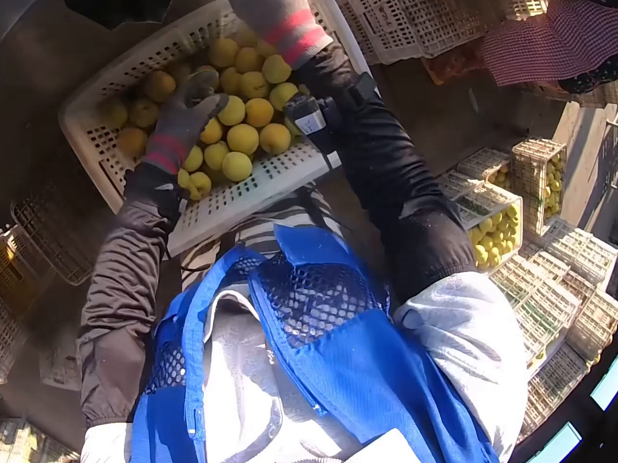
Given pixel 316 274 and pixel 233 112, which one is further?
pixel 233 112

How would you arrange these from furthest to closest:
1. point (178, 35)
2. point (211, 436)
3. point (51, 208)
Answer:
point (51, 208) > point (178, 35) > point (211, 436)

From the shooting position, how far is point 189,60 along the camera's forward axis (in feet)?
1.84

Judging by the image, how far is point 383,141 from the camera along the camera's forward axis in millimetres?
311

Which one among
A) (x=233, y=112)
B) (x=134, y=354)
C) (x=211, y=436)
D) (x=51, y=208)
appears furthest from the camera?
(x=51, y=208)

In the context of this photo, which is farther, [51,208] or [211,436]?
[51,208]

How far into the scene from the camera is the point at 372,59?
3.319ft

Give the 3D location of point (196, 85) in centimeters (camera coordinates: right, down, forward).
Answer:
(-16.0, -21.4, 37.0)

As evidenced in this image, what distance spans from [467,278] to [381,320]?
9.4 cm

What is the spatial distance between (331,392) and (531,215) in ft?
5.85

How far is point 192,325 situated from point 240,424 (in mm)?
98

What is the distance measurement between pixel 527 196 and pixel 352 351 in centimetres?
173.3

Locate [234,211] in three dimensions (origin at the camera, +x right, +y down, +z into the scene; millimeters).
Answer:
(-137, -37, 533)

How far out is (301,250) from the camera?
0.28m

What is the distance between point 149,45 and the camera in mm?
362

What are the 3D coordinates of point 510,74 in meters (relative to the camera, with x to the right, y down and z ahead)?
(0.753, -0.528, 0.765)

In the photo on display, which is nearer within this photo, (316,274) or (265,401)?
(265,401)

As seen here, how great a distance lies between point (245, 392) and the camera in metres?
0.20

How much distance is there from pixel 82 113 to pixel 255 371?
21.56 inches

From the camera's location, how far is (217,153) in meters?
0.62

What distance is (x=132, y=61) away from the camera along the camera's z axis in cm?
37.9

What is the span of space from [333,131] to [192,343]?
0.25 metres

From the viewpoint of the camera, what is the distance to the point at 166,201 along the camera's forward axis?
347mm
